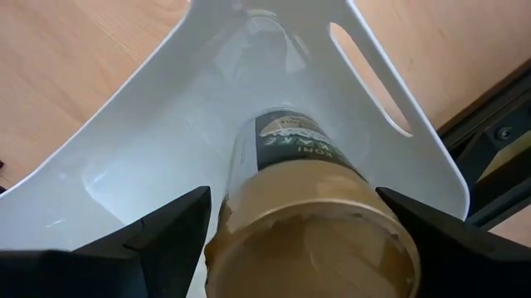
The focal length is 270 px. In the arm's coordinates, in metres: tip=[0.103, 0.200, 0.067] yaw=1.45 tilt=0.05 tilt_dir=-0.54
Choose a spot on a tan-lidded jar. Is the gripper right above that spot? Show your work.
Tan-lidded jar: pixel (312, 240)
Where the gripper would land: (293, 195)
Error right in the picture ~ 0.003 m
Error up in the picture ~ 0.008 m, after correcting for the viewing angle (in raw pixels, the point is below the landing spot)
Picture right, in the arm's axes = (cos(yaw), sin(yaw)) = (cos(1.45), sin(1.45)) = (0.121, 0.993)
Picture up, in the arm's axes = (-sin(yaw), cos(yaw)) = (-0.993, 0.121)
Move = error right * picture right + error up * picture up = 0.003 * (0.121, 0.993) + 0.008 * (-0.993, 0.121) = (-0.008, 0.004) m
New position = tip + move = (0.103, 0.200) + (-0.008, 0.004) = (0.095, 0.204) m
Length of the move = sqrt((-0.008)**2 + 0.004**2) = 0.009 m
Lined up (within 0.02 m)? 0.009 < 0.02, so yes
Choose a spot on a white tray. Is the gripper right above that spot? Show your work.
White tray: pixel (250, 58)
Where the gripper would land: (293, 195)
Error right in the picture ~ -0.023 m
Error up in the picture ~ 0.047 m
Picture right, in the arm's axes = (cos(yaw), sin(yaw)) = (cos(1.45), sin(1.45)) = (0.121, 0.993)
Picture up, in the arm's axes = (-sin(yaw), cos(yaw)) = (-0.993, 0.121)
Move = error right * picture right + error up * picture up = -0.023 * (0.121, 0.993) + 0.047 * (-0.993, 0.121) = (-0.049, -0.017) m
New position = tip + move = (0.103, 0.200) + (-0.049, -0.017) = (0.054, 0.183) m
Length of the move = sqrt((-0.049)**2 + (-0.017)**2) = 0.052 m
Lined up (within 0.02 m)? 0.052 >= 0.02, so no
